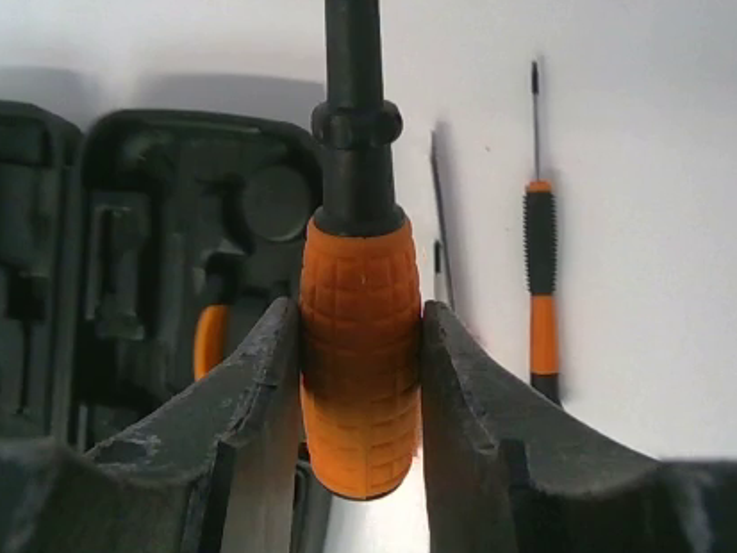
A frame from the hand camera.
Where along the depth axis is the big screwdriver seen at (x=352, y=75), counting from the camera?
1. 11.8 cm
2. 2.6 cm
3. 5.5 cm
=> 1
Tell me which of the surface at (x=370, y=453) and the surface at (x=566, y=266) is more distant from the lens.
1. the surface at (x=370, y=453)
2. the surface at (x=566, y=266)
=> 2
Between the surface at (x=157, y=343) and the surface at (x=484, y=232), which is at greater depth?
1. the surface at (x=157, y=343)
2. the surface at (x=484, y=232)
=> 1
